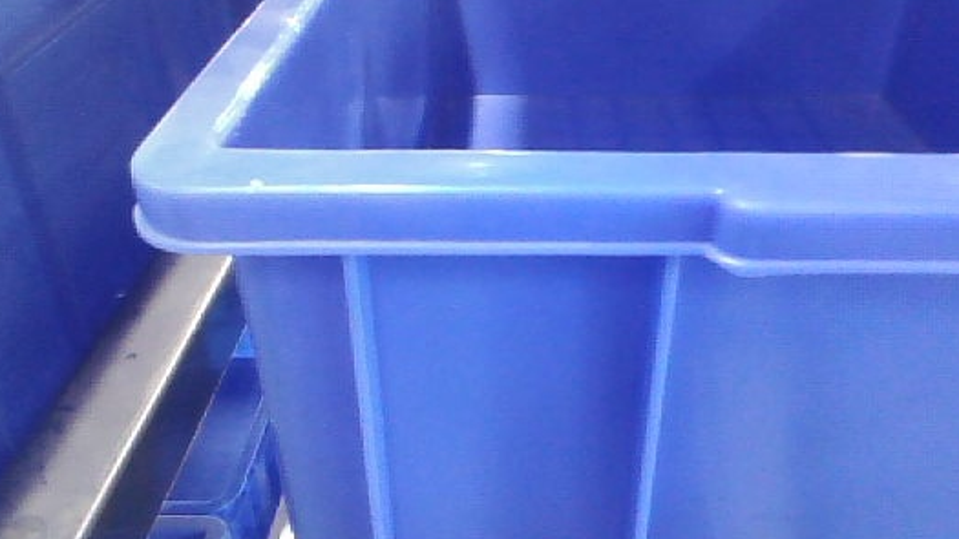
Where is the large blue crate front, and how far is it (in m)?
(744, 150), 0.575 m
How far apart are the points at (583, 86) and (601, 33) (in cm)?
3.9
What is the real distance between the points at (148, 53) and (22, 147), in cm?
14.2
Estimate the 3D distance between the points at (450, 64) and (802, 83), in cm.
25.0
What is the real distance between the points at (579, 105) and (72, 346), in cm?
38.1
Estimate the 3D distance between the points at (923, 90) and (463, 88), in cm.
30.6
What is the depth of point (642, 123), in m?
0.606
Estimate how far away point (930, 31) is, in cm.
56.5
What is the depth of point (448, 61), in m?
0.636
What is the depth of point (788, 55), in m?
0.629
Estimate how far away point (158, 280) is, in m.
0.410
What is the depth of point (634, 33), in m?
0.622
